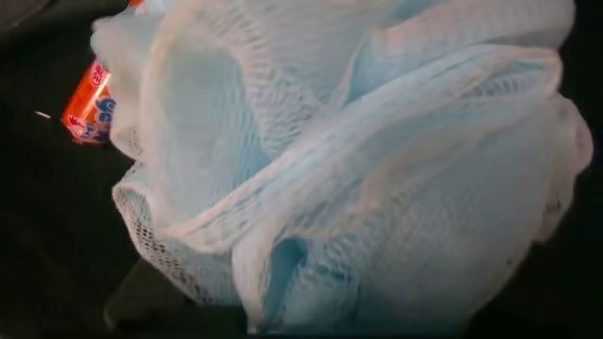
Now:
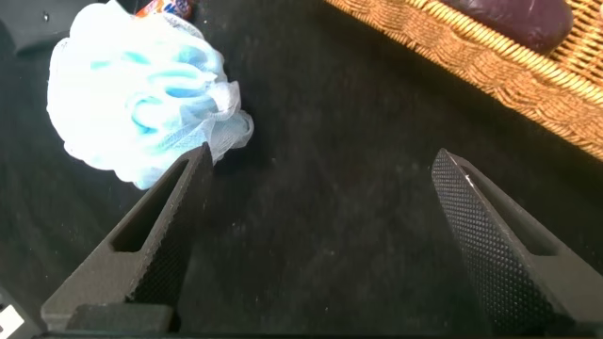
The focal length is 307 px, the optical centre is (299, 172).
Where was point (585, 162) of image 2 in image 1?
out of view
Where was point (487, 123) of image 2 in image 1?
out of view
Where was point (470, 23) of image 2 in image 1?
out of view
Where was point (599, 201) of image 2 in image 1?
out of view
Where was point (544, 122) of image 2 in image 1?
out of view
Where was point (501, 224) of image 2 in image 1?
on the gripper
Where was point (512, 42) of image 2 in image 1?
out of view
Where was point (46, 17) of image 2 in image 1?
out of view
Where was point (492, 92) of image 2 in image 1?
out of view
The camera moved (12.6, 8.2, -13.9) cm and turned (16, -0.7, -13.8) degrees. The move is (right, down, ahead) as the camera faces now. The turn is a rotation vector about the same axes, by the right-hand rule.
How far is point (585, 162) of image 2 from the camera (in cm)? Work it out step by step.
In image 1: out of view, so can't triangulate
Depth: about 21.8 cm
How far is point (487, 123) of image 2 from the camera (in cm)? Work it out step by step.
In image 1: out of view, so can't triangulate
Depth: about 23.4 cm
